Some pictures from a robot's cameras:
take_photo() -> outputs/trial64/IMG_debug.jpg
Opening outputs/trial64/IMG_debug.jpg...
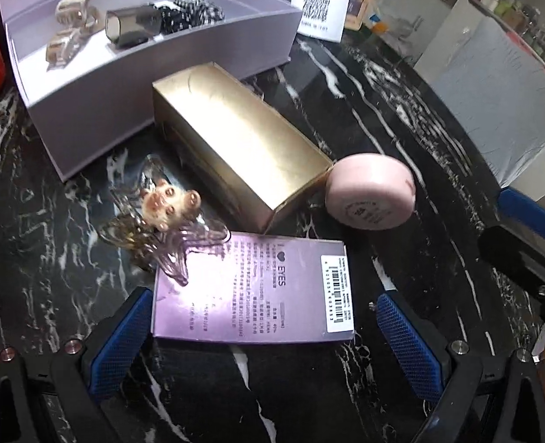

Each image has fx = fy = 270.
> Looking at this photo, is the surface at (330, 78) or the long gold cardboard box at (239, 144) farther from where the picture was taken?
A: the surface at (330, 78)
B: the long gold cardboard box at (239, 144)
A: the surface at (330, 78)
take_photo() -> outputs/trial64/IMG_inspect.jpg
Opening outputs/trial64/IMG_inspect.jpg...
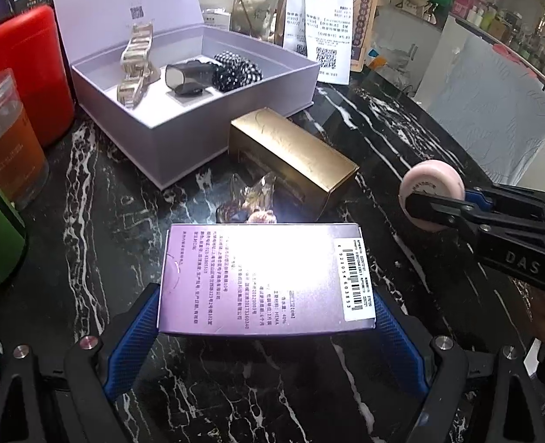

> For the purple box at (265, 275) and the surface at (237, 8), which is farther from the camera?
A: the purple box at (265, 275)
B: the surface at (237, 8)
B: the surface at (237, 8)
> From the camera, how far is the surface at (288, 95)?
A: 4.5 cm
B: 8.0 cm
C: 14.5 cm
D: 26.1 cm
D: 26.1 cm
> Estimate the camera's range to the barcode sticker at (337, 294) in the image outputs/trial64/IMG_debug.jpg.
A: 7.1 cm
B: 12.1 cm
B: 12.1 cm
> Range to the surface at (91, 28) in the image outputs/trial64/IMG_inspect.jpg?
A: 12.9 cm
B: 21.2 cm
B: 21.2 cm
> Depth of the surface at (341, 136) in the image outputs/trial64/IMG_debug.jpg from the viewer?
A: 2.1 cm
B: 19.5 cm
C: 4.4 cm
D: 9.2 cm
B: 19.5 cm
